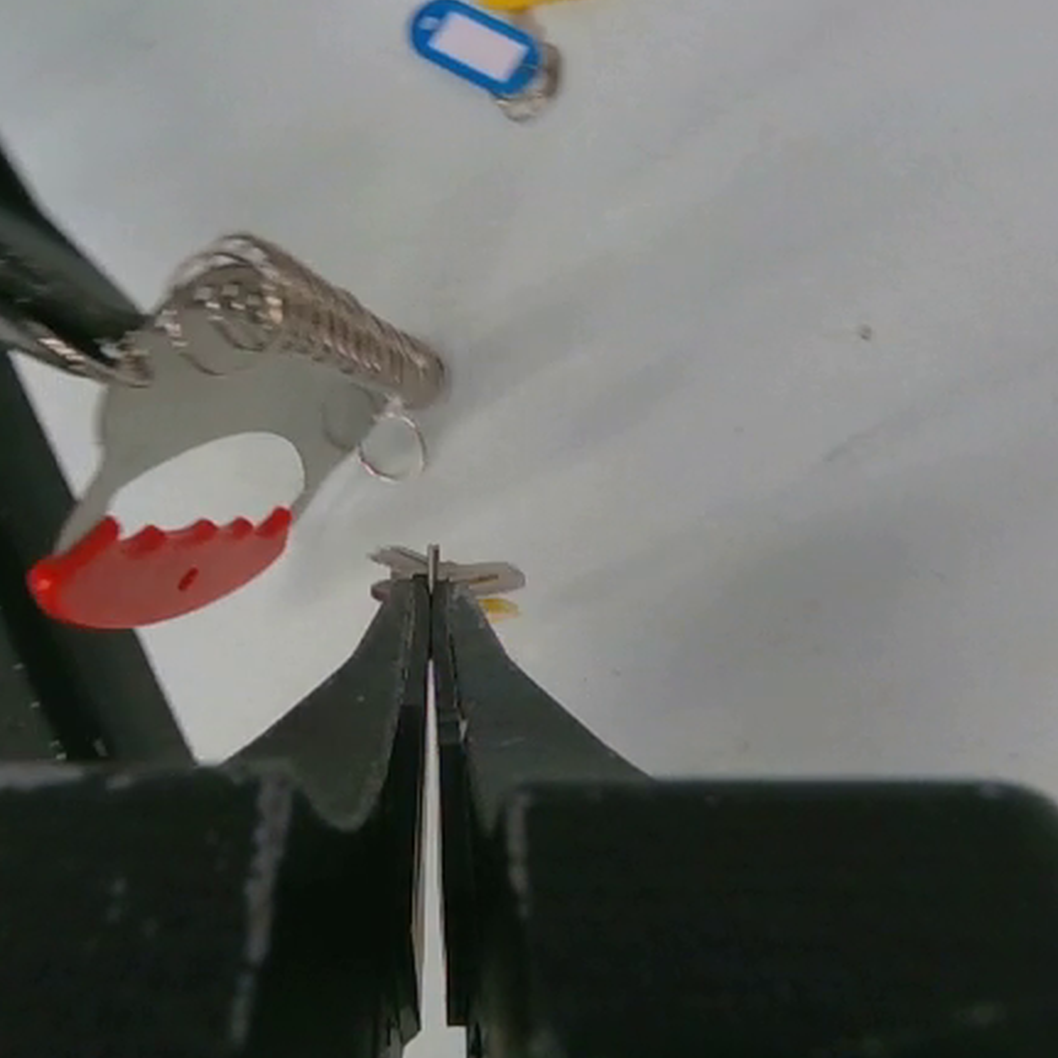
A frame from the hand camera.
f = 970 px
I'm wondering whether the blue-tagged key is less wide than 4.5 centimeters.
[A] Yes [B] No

[A]

